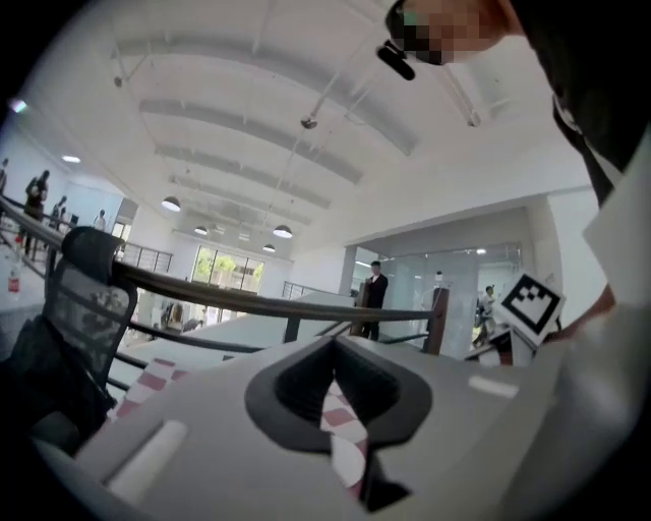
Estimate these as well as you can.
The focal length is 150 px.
1. Along the viewing direction, how far away is the surface at (368, 330) (m)?
The image puts the surface at (368, 330) at a depth of 2.7 m.
2. Please determine how far apart the surface at (437, 336) and the surface at (366, 204) are. Give it in m.
The surface at (437, 336) and the surface at (366, 204) are 2.6 m apart.
3. Can you tell me which is farther away, the surface at (313, 194) or the surface at (419, 245)?
Comparing how far the surface at (313, 194) and the surface at (419, 245) are from the camera, the farther is the surface at (313, 194).
4. Compare the depth of the surface at (366, 204) and the surface at (437, 336); which is closer to the camera?
Of the surface at (366, 204) and the surface at (437, 336), the one in front from the camera's view is the surface at (437, 336).
5. Between the surface at (375, 265) and the surface at (226, 230), which is at greater depth?
Out of the surface at (375, 265) and the surface at (226, 230), the one further from the camera is the surface at (226, 230).
